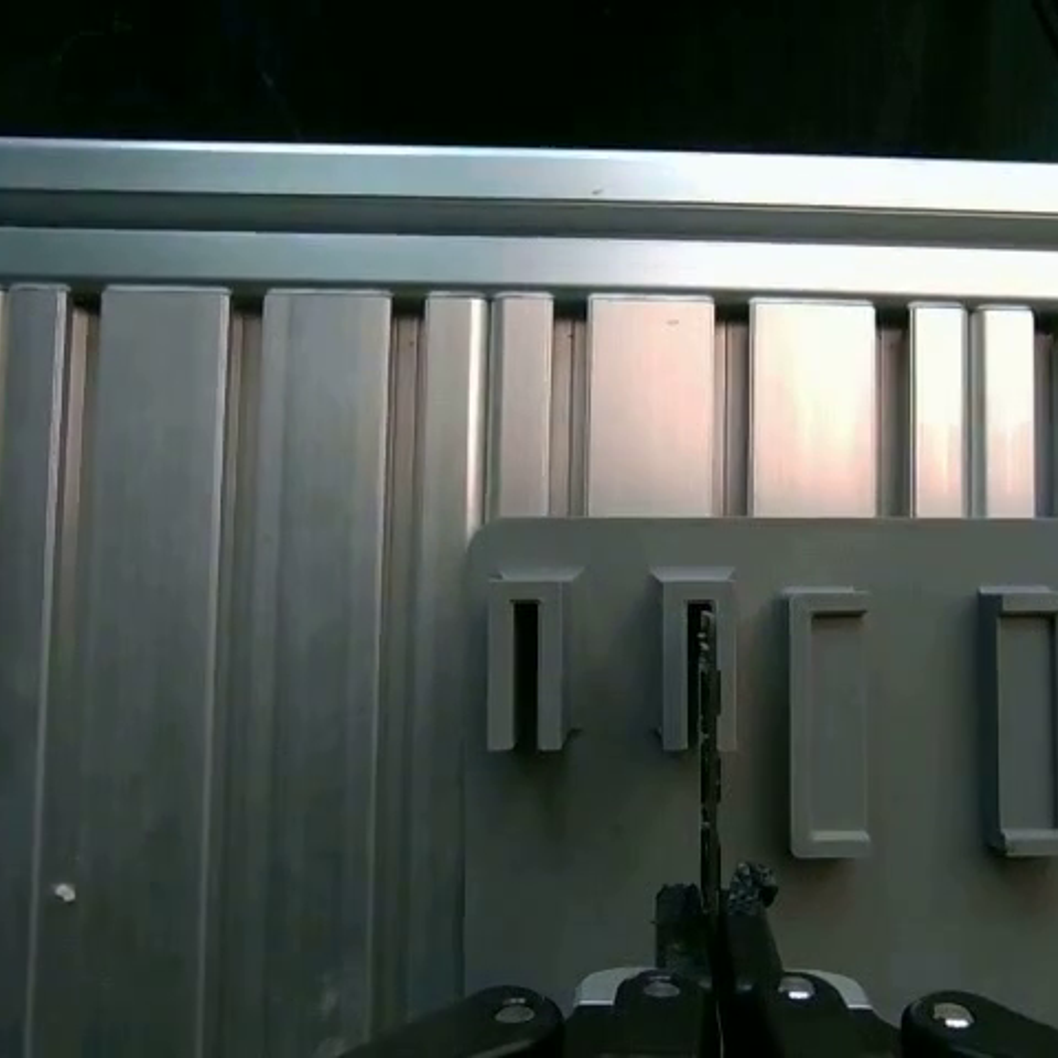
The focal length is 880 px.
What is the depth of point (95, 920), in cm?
20.4
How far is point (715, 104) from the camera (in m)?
1.054
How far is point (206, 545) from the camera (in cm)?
20.9
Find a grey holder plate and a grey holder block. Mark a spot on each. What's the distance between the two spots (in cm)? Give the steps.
Grey holder plate: at (964, 799), depth ~ 20.4 cm
Grey holder block: at (1032, 772), depth ~ 19.6 cm
Offset in the image plane ~ 1.5 cm
Depth offset = 20.4 - 19.6 = 0.8 cm
Total distance = sqrt(offset in the image plane**2 + depth offset**2) = sqrt(1.5**2 + 0.8**2) = 1.7 cm
